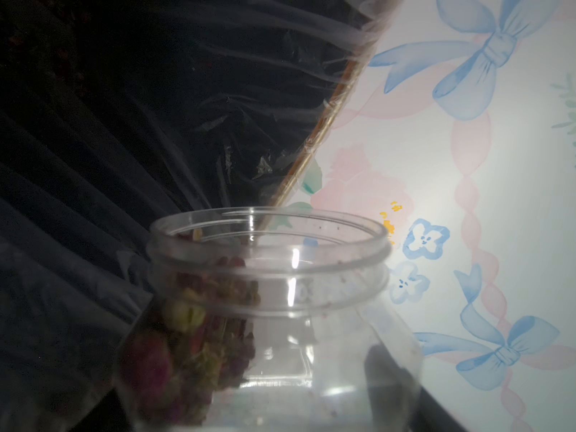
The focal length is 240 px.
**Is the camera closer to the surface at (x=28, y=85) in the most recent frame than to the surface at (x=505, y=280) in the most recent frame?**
yes

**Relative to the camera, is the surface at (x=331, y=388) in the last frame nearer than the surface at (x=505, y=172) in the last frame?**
yes

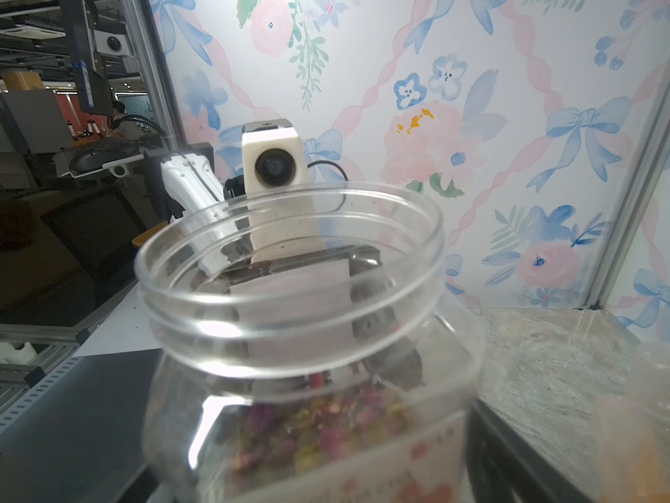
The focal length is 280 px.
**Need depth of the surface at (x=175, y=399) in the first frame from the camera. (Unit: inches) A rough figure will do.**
3

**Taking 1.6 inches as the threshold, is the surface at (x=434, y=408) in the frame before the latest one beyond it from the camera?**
yes

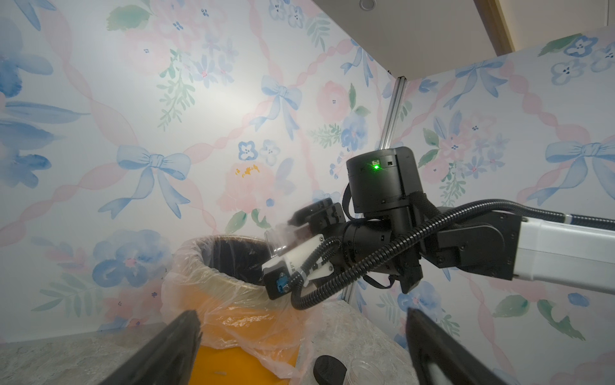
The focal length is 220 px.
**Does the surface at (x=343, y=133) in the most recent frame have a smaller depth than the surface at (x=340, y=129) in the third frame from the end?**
no

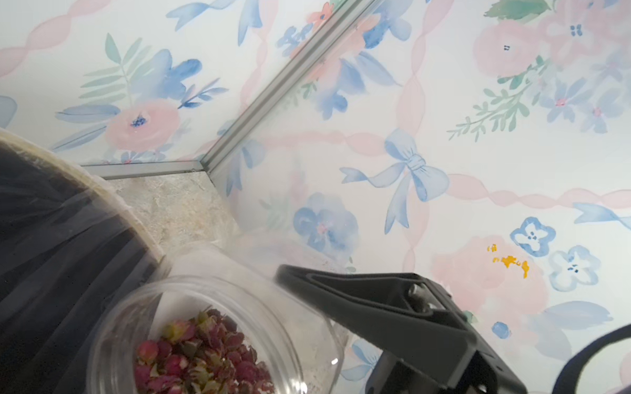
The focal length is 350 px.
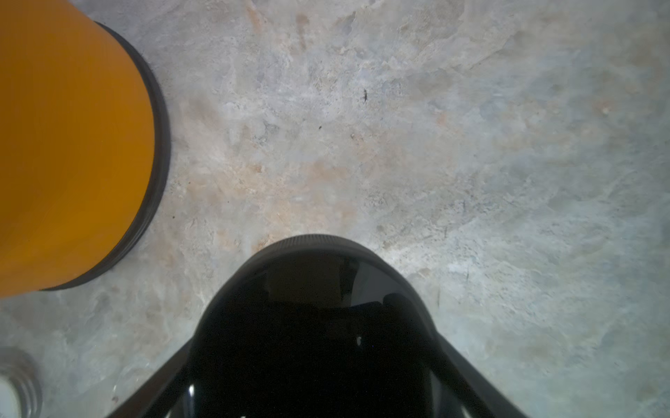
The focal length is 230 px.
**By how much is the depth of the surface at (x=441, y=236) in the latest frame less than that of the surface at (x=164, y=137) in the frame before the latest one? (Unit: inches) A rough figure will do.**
18

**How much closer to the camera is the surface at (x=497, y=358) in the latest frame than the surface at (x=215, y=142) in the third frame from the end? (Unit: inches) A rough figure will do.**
16

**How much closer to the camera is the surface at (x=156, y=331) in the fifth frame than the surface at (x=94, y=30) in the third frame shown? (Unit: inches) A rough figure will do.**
10

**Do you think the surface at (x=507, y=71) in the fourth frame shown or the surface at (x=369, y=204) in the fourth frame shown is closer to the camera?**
surface at (x=507, y=71) in the fourth frame shown

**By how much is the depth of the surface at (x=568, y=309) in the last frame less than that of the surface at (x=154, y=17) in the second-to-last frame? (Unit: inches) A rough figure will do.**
10

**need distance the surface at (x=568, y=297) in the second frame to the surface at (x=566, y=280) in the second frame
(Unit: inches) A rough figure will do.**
2

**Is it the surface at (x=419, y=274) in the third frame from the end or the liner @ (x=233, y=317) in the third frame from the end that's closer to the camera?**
surface at (x=419, y=274) in the third frame from the end

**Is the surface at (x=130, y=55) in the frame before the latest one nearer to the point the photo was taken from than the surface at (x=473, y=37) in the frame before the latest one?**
yes

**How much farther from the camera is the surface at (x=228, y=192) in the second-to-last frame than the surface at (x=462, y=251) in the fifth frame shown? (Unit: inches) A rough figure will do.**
26

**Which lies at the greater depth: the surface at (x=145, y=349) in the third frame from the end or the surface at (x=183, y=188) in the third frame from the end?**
surface at (x=183, y=188) in the third frame from the end

